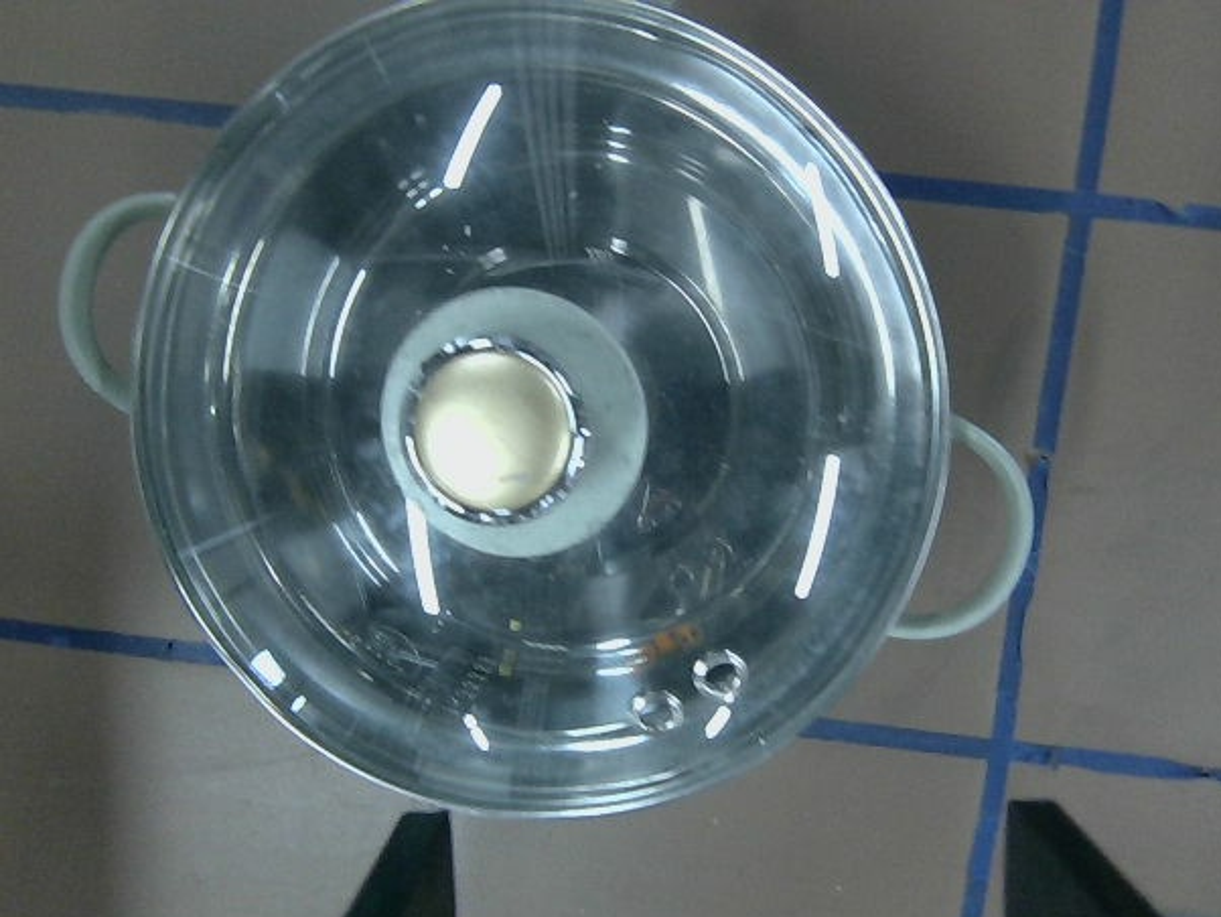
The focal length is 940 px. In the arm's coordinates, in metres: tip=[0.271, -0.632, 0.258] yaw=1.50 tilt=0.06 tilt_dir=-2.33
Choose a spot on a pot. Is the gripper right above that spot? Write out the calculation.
Pot: pixel (534, 390)
Going straight down, the gripper lands at: (715, 638)
Error right in the picture ~ -0.042 m
Error up in the picture ~ 0.078 m
Picture right, in the arm's axes = (cos(yaw), sin(yaw)) = (cos(1.50), sin(1.50)) = (0.071, 0.997)
Picture up, in the arm's axes = (-sin(yaw), cos(yaw)) = (-0.997, 0.071)
Move = error right * picture right + error up * picture up = -0.042 * (0.071, 0.997) + 0.078 * (-0.997, 0.071) = (-0.081, -0.036) m
Target = tip + move = (0.271, -0.632) + (-0.081, -0.036) = (0.190, -0.668) m
Length of the move = sqrt((-0.081)**2 + (-0.036)**2) = 0.089 m
Lined up (within 0.02 m)? 0.089 >= 0.02, so no
